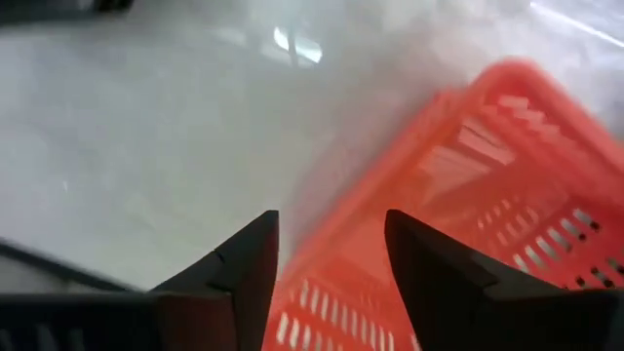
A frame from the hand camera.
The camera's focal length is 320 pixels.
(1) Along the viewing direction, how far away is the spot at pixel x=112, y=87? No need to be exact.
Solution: Around 0.16 m.
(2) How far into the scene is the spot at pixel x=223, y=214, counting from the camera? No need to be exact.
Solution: Around 0.19 m.
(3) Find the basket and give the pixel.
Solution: x=337, y=292
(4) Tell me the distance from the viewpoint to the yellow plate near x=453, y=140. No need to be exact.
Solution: Yellow plate not found.
